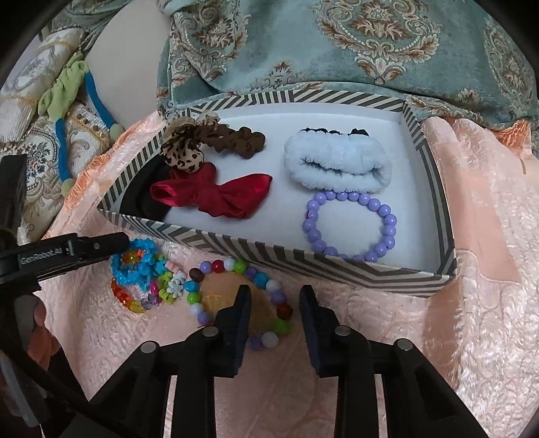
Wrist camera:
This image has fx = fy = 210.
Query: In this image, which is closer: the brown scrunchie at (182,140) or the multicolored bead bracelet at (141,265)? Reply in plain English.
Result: The multicolored bead bracelet, I think.
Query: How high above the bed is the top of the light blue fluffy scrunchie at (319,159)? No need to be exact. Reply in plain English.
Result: It reaches 4 centimeters.
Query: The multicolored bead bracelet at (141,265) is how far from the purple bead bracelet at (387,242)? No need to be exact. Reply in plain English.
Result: Roughly 18 centimeters in a straight line.
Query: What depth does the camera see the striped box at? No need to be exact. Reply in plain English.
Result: Maybe 9 centimeters.
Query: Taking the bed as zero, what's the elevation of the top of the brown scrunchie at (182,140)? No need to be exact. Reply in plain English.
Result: It reaches 6 centimeters.
